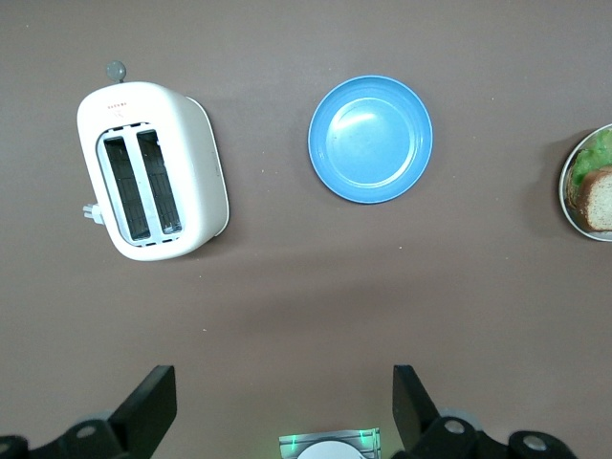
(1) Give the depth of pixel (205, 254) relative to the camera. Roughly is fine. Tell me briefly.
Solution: That's 642 millimetres.
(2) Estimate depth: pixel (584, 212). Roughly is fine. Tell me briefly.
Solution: It's about 564 millimetres away.
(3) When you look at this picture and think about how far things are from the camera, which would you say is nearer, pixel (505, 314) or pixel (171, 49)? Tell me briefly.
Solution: Pretty sure it's pixel (171, 49).
